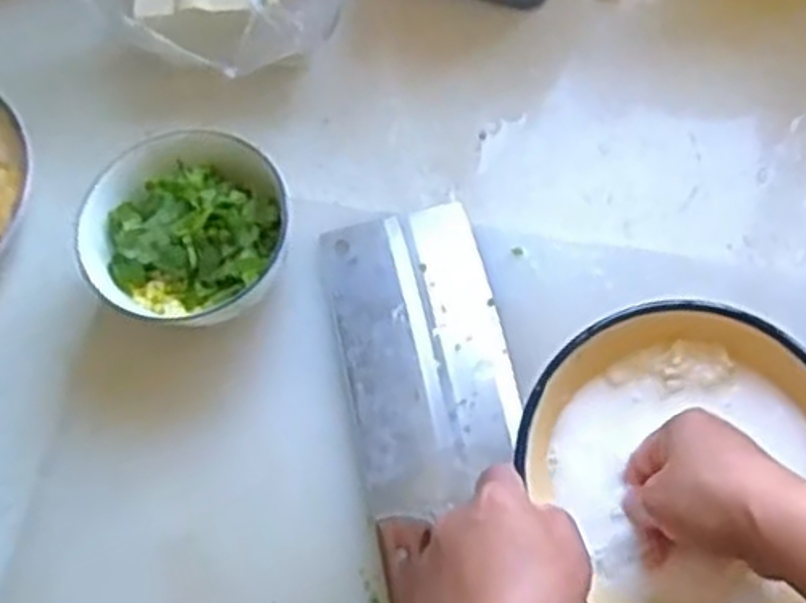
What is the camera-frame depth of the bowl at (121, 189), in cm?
58.5
